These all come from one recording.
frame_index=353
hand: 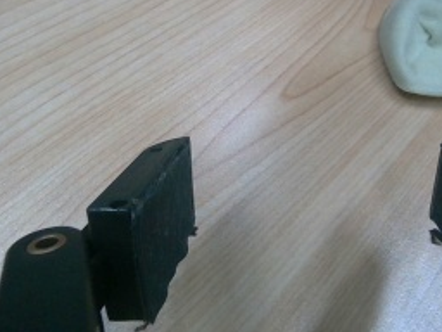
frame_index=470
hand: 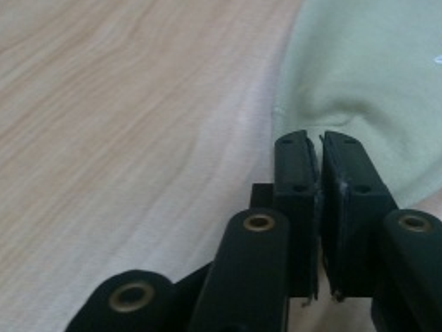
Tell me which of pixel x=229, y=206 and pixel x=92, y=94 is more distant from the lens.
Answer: pixel x=92, y=94
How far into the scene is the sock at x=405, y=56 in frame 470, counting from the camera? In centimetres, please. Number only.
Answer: 10.7
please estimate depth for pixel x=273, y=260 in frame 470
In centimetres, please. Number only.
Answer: 6.0
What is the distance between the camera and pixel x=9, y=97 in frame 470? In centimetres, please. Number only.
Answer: 14.8
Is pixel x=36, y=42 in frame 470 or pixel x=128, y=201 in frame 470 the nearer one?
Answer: pixel x=128, y=201 in frame 470
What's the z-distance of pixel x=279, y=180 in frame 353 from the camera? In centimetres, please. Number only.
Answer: 12.5
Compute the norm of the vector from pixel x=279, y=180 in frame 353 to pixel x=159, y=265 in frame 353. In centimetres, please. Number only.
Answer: 5.9
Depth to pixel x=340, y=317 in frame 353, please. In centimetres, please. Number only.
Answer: 10.2
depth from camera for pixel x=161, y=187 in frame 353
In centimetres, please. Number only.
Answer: 7.8
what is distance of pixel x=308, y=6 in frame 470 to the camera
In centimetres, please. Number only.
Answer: 12.7
